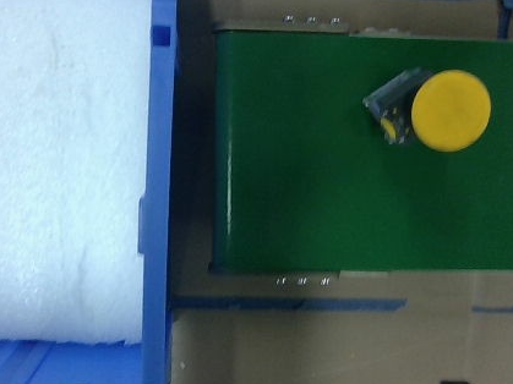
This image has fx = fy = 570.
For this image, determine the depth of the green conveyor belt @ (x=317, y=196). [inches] Approximately 13.9 inches.
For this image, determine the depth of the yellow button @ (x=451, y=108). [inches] Approximately 12.2 inches.
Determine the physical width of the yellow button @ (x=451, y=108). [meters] Just about 0.043 meters.
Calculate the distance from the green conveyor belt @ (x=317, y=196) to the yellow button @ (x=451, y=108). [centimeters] Around 9.2 centimeters, point to point.
